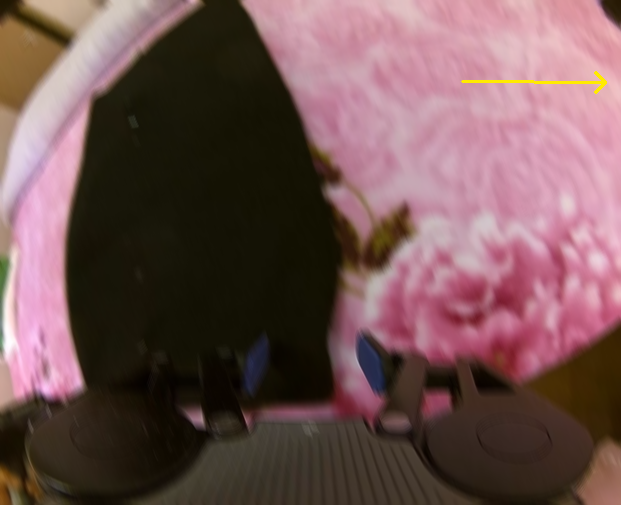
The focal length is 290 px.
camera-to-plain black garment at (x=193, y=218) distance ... 26 centimetres
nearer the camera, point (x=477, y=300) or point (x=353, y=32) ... point (x=477, y=300)
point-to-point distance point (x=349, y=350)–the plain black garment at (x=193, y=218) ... 19 centimetres
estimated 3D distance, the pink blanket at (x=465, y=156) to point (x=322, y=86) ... 15 centimetres
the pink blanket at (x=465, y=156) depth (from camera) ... 18 centimetres
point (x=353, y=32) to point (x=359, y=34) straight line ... 1 centimetre
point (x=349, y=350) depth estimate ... 19 centimetres
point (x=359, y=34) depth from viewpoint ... 24 centimetres
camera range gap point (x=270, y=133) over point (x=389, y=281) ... 6 centimetres
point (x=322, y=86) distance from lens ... 24 centimetres
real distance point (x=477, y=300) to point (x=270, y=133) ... 22 centimetres
